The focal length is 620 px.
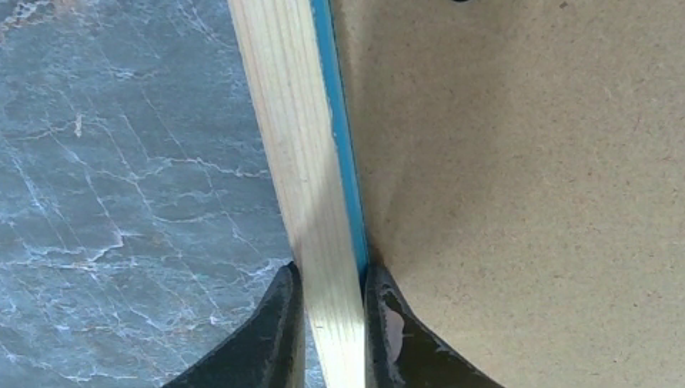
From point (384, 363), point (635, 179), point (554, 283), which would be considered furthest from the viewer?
point (554, 283)

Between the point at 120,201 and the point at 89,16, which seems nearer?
the point at 89,16

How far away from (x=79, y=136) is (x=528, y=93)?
110mm

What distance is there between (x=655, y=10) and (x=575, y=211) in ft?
0.152

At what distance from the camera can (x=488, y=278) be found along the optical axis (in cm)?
15.4

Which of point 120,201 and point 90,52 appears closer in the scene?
point 90,52

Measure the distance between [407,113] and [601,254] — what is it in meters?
0.057

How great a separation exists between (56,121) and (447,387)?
0.407 feet

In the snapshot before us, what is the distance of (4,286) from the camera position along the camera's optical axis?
207 mm

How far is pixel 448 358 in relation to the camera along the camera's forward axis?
9.0 centimetres

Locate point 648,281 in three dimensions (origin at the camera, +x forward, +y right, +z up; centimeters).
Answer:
(14.4, 7.2, -2.1)

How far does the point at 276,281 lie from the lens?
0.131 meters

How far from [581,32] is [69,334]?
0.192 meters

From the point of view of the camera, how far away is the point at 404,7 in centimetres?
11.7

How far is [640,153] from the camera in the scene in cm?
12.4

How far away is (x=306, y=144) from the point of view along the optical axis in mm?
134

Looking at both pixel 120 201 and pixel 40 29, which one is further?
pixel 120 201

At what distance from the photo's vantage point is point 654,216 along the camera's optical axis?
0.435 ft

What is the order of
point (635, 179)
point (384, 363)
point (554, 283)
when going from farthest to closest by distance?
point (554, 283) > point (635, 179) > point (384, 363)

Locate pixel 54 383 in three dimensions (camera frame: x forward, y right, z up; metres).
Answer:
(0.241, -0.113, -0.075)

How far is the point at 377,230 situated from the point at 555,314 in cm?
5.1

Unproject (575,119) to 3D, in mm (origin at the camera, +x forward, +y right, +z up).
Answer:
(123, 47, 15)

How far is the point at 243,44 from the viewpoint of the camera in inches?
4.93
